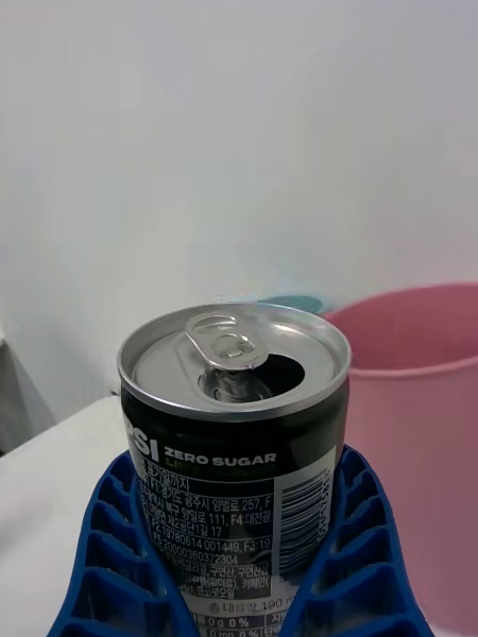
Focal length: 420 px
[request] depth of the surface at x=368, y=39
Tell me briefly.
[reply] Approximately 33.2 cm.
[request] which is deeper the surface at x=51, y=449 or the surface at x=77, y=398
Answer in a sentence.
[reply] The surface at x=77, y=398 lies farther out.
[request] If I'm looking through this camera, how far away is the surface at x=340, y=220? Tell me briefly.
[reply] About 40.9 cm.
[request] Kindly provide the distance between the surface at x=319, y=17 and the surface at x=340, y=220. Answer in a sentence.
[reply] It comes to 17.4 cm.
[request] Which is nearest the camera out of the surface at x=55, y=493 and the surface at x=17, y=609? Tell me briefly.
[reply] The surface at x=17, y=609, it seems.
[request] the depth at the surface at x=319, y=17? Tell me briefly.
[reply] Looks like 35.1 cm.
